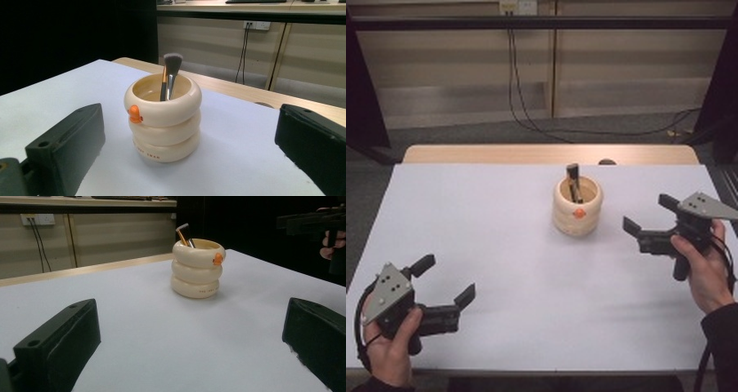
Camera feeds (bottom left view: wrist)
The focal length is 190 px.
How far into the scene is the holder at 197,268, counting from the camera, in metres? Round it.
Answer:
0.35 metres
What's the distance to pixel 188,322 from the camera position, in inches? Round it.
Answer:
12 inches
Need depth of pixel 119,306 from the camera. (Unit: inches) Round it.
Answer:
13 inches
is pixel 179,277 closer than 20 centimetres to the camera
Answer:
Nope
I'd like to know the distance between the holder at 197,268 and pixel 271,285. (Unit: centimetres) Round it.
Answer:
23 centimetres
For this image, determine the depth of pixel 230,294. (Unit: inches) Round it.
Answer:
16 inches
